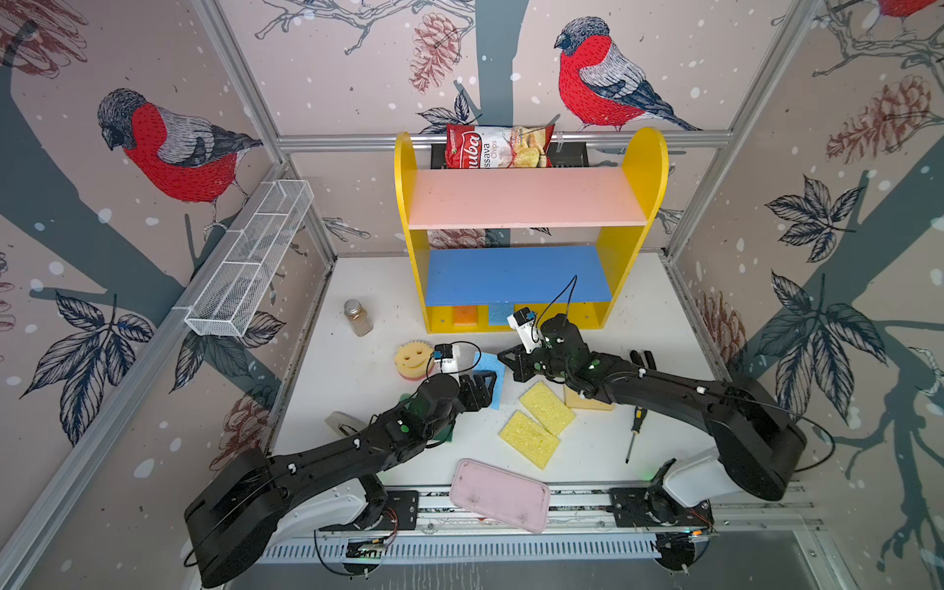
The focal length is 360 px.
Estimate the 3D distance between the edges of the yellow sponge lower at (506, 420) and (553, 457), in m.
0.129
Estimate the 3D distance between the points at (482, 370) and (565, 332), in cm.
25.5
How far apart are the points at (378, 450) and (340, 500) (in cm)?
12.4
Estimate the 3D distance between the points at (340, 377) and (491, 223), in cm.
58.5
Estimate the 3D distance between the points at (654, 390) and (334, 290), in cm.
97.0
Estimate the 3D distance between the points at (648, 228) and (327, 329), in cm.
89.4
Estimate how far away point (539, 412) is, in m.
0.872
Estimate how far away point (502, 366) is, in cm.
82.7
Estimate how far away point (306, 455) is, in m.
0.495
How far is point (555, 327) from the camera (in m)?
0.677
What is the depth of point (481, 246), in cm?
125.7
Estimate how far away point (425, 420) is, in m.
0.619
